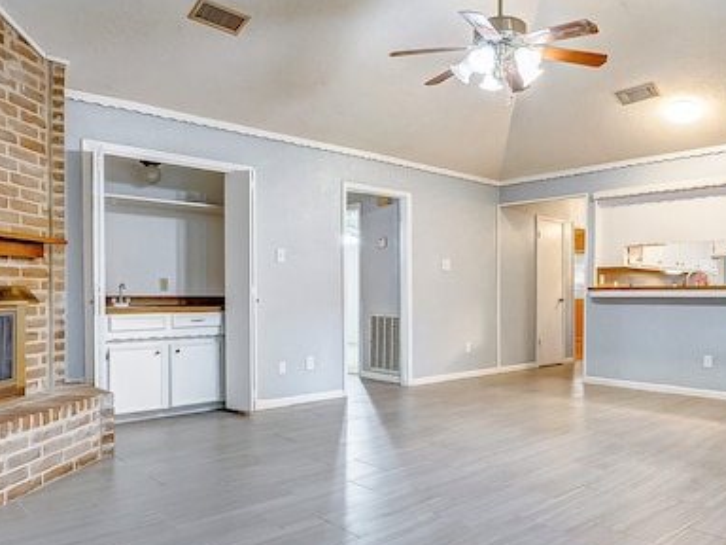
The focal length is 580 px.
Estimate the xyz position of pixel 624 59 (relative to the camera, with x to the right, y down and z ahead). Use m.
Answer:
(2.08, -1.67, 4.54)

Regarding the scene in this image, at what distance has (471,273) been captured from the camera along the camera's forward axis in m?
6.99

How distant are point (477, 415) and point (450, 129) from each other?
2865 mm

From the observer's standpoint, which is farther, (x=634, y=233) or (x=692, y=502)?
(x=634, y=233)

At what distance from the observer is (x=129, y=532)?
2.51 meters

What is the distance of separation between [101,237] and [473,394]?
11.5 ft

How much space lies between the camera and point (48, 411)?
10.6 feet

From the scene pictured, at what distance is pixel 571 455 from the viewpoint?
3.43 metres

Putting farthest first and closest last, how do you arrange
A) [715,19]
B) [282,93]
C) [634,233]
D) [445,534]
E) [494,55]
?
[634,233]
[282,93]
[715,19]
[494,55]
[445,534]

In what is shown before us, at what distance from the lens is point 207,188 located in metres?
5.69

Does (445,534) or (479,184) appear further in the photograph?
(479,184)

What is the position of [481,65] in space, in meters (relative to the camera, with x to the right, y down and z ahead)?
(0.65, -1.12, 3.20)

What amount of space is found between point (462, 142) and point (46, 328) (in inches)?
164

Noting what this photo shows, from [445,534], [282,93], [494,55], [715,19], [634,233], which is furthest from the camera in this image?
[634,233]

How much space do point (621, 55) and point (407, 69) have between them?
1.68 meters

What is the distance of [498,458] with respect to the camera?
340cm

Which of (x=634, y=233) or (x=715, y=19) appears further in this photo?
(x=634, y=233)

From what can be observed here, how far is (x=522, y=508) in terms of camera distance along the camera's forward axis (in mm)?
2604

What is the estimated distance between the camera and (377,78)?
4.89 meters

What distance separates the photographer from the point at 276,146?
540cm

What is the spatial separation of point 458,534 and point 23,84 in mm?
3626

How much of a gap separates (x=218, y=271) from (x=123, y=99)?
69.1 inches

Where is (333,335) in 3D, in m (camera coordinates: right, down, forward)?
(-0.26, 0.62, 5.66)
